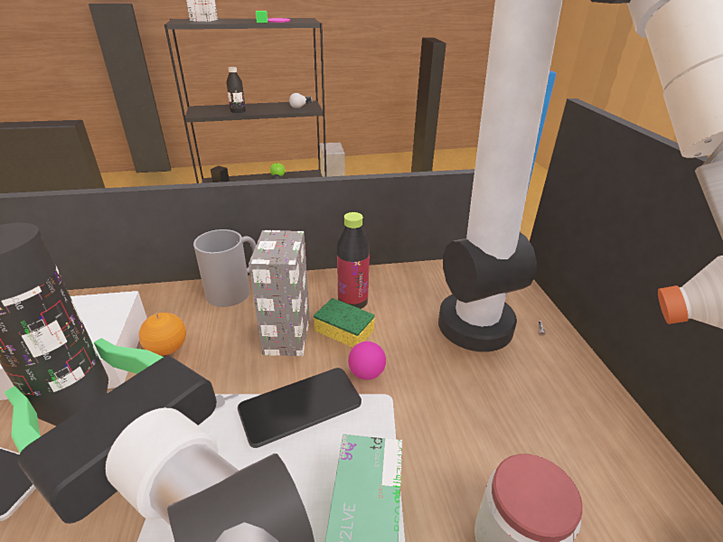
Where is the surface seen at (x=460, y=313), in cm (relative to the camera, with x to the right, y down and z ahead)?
(16.3, 6.9, 73.9)

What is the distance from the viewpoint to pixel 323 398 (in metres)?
0.629

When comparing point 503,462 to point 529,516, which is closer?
point 529,516

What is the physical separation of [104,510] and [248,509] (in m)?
0.326

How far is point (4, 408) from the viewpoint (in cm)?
62.0

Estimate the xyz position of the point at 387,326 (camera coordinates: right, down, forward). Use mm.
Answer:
(44, 96, 773)

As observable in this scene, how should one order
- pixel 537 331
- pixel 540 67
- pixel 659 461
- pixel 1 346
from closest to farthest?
1. pixel 1 346
2. pixel 540 67
3. pixel 659 461
4. pixel 537 331

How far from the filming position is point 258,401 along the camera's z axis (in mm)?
623

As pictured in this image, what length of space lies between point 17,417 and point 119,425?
4.24 inches

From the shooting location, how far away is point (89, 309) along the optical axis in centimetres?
70.6

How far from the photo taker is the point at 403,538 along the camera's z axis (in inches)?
19.10

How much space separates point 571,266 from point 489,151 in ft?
1.211

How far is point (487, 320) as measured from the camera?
2.358ft

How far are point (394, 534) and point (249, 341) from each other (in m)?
0.409

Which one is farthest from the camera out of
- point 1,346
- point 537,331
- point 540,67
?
point 537,331

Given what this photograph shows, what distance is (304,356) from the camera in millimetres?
712

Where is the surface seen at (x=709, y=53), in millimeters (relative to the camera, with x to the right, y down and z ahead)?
(274, -171, 352)

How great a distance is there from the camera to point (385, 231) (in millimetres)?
929

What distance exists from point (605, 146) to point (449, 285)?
338mm

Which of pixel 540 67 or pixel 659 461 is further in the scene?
pixel 659 461

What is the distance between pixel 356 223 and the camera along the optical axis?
0.723 meters

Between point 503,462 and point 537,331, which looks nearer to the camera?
point 503,462

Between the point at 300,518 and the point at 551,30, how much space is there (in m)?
0.554
